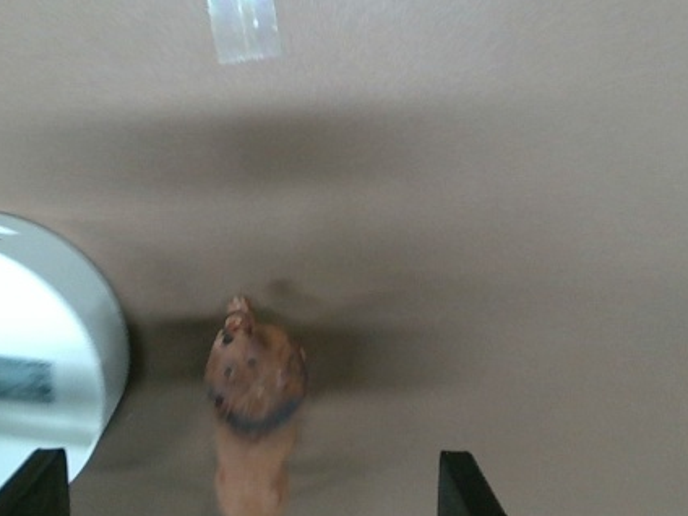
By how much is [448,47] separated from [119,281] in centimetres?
15.7

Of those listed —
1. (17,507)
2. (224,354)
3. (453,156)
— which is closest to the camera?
(17,507)

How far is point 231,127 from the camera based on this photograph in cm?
23.3

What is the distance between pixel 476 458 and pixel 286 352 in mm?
129

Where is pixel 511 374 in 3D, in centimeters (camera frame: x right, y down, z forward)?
(7.1, 4.9, 27.6)

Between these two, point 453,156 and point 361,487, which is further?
point 361,487

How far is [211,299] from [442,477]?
0.14 metres

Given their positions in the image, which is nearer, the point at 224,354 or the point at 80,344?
the point at 224,354

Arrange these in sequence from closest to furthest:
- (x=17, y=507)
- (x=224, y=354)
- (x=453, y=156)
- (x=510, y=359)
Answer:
(x=17, y=507) → (x=224, y=354) → (x=453, y=156) → (x=510, y=359)

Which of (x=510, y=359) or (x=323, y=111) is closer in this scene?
(x=323, y=111)

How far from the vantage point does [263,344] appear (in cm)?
19.8

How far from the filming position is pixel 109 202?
238 millimetres

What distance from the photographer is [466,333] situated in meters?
0.27

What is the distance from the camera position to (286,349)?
202 mm

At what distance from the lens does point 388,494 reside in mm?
290

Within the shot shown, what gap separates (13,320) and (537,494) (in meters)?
0.23

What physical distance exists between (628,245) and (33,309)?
23.0 cm

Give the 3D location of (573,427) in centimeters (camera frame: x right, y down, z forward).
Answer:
(10.0, 7.4, 28.6)

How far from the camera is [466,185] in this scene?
24.8 cm

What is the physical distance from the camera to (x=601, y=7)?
0.759ft

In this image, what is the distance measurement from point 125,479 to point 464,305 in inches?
6.58

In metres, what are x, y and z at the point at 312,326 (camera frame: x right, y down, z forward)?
(-0.013, 0.028, 0.261)

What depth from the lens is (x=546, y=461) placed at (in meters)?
0.29
